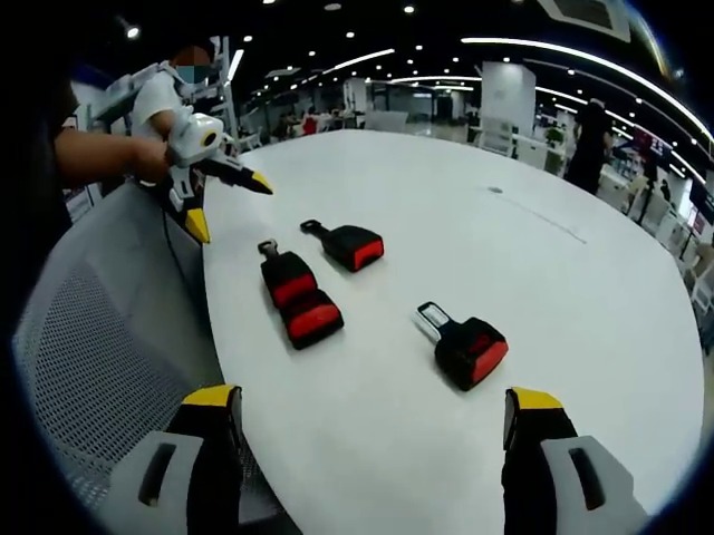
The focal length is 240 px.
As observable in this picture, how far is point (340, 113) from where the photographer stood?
409.1 centimetres

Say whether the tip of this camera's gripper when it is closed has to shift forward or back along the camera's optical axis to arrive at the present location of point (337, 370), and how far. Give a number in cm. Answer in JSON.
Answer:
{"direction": "forward", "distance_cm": 6.4}

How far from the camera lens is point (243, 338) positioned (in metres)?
0.22

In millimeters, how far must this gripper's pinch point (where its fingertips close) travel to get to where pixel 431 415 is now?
71

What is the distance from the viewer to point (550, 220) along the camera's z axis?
0.39 metres

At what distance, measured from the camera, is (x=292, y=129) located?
4.42m

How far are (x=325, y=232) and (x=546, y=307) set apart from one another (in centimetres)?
32.0

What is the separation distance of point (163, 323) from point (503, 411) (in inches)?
12.96

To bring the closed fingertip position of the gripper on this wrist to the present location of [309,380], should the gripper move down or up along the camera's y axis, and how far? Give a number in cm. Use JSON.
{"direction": "down", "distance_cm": 2.6}

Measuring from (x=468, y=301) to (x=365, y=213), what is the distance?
9.65 inches

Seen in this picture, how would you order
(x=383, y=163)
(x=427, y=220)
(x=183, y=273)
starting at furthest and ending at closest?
(x=383, y=163) → (x=427, y=220) → (x=183, y=273)

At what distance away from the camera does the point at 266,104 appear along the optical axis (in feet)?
14.26

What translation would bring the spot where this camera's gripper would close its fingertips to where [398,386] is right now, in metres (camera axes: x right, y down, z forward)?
(0.024, 0.027, 0.051)

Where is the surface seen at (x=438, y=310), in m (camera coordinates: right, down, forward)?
(0.074, 0.034, 0.226)

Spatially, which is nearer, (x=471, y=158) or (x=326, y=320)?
(x=326, y=320)

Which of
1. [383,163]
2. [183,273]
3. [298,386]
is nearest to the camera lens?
[298,386]

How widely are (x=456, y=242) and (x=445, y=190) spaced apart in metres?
0.23

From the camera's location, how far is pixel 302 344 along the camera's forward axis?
0.20m

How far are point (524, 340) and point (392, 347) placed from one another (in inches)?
5.39

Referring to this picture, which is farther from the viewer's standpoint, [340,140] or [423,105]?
[423,105]

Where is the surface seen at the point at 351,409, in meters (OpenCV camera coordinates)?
(-0.009, 0.103, 0.162)

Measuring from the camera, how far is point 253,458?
12.8 cm

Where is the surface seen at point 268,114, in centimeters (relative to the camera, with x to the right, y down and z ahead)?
(-238.8, -404.2, 453.7)

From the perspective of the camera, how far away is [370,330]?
22.1 cm

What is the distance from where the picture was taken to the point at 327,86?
4400 millimetres

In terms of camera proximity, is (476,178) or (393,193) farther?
(476,178)

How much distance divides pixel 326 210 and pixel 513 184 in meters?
0.54
